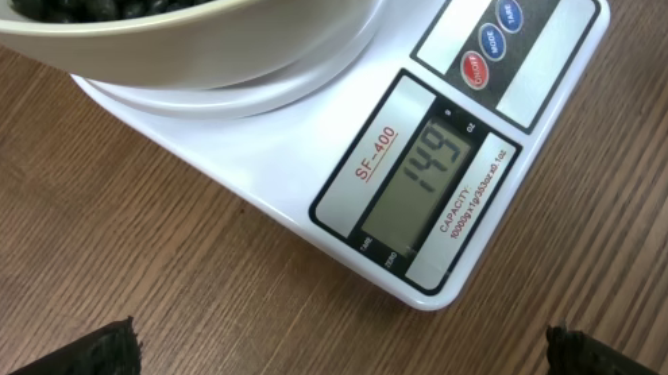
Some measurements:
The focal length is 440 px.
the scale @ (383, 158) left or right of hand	right
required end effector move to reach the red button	right: 4.9 centimeters / up: 4.0 centimeters / forward: 10.4 centimeters
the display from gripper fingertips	8.7 centimeters
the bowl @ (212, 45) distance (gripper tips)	7.3 centimeters
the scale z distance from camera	16.2 centimeters
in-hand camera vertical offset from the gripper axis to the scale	up: 1.3 centimeters
